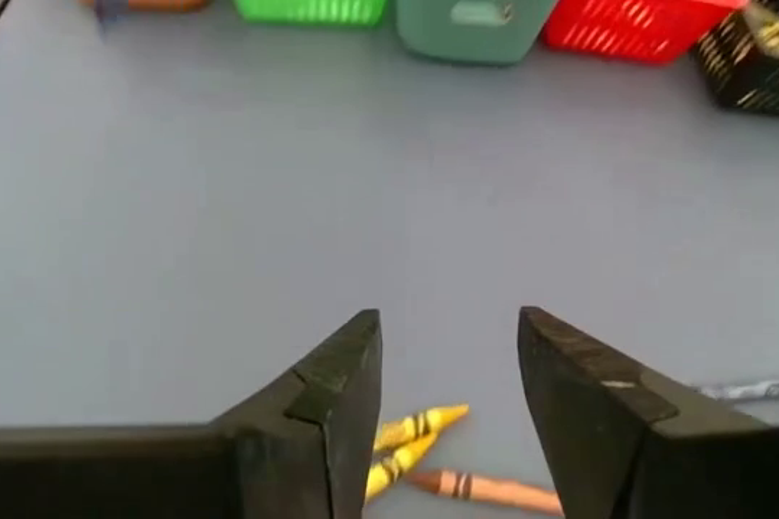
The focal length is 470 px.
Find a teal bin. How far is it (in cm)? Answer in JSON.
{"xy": [471, 26], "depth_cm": 27.5}
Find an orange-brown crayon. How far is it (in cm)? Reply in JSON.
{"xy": [481, 489], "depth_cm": 17.8}
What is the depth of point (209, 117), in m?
0.261
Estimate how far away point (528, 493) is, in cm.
17.9
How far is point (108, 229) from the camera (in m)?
0.220
